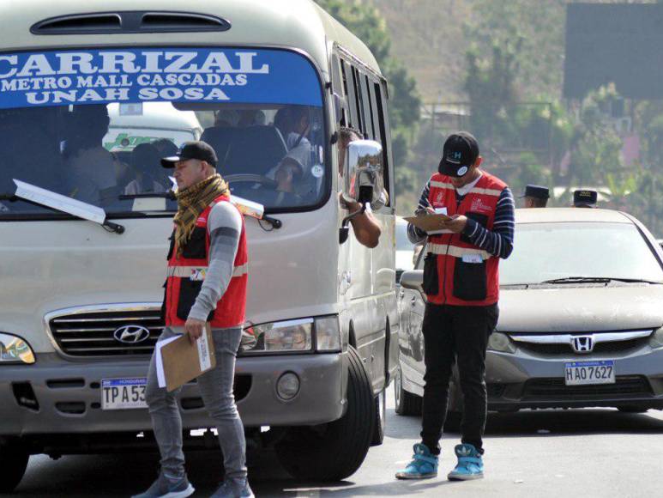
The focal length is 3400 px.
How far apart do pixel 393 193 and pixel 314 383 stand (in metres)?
7.74

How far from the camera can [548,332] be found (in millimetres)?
21663

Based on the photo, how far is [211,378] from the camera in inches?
607

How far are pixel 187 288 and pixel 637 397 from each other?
6.84 meters

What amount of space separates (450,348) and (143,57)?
2453mm

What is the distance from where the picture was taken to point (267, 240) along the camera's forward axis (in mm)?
16409

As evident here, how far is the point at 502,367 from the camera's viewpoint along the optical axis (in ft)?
70.5

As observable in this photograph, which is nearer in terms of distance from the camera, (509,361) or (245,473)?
(245,473)

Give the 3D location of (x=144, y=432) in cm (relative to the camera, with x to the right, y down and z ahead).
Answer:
(-93, 91, 1693)

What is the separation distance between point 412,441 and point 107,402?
620 centimetres

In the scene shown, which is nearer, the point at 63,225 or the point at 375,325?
the point at 63,225

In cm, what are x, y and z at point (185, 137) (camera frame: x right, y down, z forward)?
(-72, -55, 1671)

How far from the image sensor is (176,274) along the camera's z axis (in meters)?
15.4

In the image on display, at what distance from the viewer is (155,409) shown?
15553mm

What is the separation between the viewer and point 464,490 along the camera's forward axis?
17.0 meters

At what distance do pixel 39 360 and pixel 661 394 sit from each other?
21.0ft

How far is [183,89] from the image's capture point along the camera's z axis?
16.8 m

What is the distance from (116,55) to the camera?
664 inches

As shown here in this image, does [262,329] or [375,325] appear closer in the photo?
[262,329]

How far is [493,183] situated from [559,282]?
5.53m

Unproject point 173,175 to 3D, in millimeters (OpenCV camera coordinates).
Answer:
(-735, -342, 15857)
